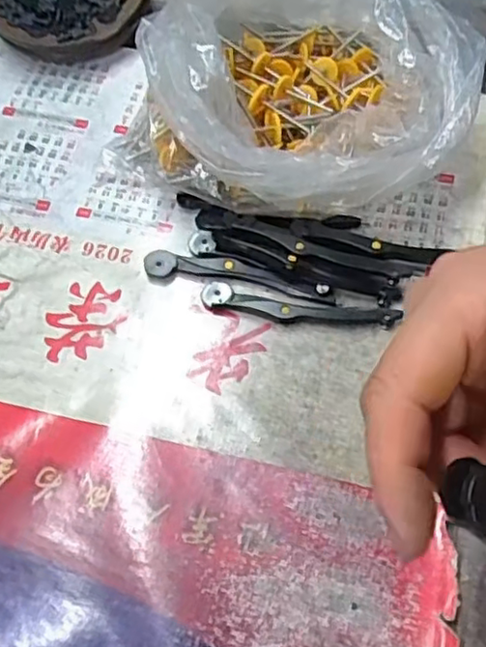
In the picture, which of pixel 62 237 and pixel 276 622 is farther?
pixel 62 237

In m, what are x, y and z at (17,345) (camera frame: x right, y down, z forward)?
(-0.129, 0.013, 0.375)

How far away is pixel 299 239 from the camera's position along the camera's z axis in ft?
1.243

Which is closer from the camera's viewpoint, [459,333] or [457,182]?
[459,333]

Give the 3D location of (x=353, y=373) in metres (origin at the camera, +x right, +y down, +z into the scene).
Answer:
(0.060, 0.027, 0.357)

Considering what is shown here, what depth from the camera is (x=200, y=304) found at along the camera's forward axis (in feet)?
1.252

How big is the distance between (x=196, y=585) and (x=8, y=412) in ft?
0.453

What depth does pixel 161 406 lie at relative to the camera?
13.94 inches

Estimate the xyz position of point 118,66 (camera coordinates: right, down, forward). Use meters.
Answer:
(-0.089, -0.184, 0.471)

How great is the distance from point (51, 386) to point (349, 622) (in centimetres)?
19.6

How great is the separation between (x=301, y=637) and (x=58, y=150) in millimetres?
330

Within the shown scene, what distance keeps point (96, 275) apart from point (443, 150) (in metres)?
0.211

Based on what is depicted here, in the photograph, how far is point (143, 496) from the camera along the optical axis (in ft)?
1.085

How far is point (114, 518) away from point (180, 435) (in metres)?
0.053

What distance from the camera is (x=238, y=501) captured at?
12.97 inches

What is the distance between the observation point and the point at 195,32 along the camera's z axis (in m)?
0.358

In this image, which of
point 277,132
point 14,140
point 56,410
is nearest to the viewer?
point 56,410

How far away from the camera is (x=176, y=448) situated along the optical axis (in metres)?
0.343

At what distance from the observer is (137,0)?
1.552 feet

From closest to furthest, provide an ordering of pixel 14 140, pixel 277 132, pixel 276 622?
pixel 276 622
pixel 277 132
pixel 14 140

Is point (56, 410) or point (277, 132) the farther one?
point (277, 132)

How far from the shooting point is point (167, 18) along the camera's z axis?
0.380 m

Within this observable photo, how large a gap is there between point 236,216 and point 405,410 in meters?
0.235
